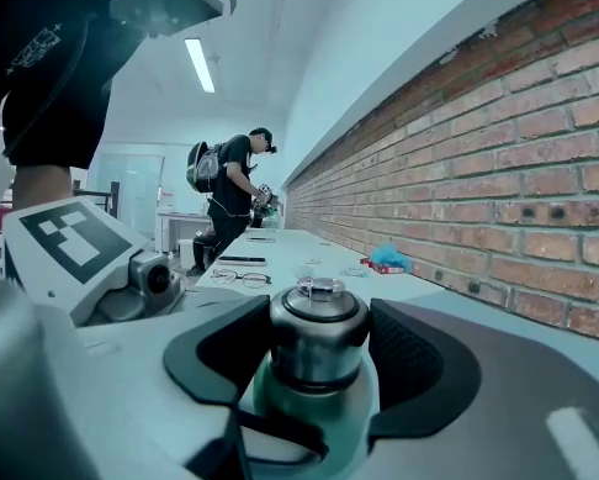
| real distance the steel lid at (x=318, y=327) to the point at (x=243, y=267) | 48.9 cm. |
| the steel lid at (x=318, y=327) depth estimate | 8.3 cm. |
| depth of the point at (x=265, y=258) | 66.6 cm. |
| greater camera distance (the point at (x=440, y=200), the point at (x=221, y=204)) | The point at (x=221, y=204). |
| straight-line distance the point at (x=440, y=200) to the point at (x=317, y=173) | 130.0 cm. |
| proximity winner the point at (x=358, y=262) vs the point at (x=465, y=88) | The point at (x=465, y=88). |
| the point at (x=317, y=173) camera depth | 158.8 cm. |
